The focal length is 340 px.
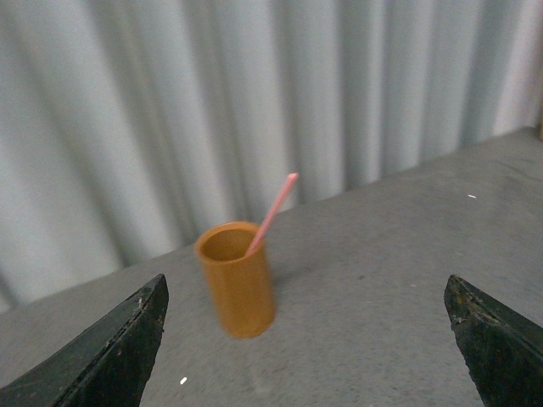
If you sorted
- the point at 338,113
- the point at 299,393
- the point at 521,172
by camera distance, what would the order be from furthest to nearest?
1. the point at 521,172
2. the point at 338,113
3. the point at 299,393

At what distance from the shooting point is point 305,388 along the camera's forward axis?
369 millimetres

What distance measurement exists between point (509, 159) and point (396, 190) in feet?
0.98

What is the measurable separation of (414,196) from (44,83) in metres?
0.66

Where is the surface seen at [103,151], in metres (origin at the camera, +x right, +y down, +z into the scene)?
(-0.262, -0.087, 0.521)

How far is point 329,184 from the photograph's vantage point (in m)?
0.72

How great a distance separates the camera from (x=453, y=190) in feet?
2.24

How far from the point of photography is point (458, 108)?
76.6cm

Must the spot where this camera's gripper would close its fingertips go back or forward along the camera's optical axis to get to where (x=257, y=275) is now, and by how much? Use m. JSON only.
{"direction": "forward", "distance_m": 0.292}

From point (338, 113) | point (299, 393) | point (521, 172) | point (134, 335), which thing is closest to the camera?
point (134, 335)

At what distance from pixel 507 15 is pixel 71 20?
2.638 feet

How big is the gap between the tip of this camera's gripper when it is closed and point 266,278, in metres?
0.32

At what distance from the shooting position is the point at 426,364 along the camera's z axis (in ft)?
1.24

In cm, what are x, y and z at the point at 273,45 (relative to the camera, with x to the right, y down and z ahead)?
(0.3, -25.9, 53.7)

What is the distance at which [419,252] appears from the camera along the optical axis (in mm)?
539

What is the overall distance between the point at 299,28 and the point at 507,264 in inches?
19.65

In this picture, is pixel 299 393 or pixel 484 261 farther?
pixel 484 261

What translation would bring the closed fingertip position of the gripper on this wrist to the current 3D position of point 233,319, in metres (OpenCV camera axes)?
(-0.055, 0.115, 0.314)

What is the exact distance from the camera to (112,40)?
0.46 meters

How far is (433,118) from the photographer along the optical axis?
2.488 feet

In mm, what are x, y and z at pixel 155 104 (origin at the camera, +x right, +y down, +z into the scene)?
(-187, -165, 540)

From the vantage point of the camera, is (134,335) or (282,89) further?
(282,89)

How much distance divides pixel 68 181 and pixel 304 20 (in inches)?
18.00

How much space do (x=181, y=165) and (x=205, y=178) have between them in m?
0.05

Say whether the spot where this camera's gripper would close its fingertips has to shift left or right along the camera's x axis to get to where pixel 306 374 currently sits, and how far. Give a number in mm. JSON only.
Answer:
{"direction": "right", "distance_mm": 32}

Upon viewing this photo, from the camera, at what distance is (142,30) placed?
484mm

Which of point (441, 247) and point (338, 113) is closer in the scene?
point (441, 247)
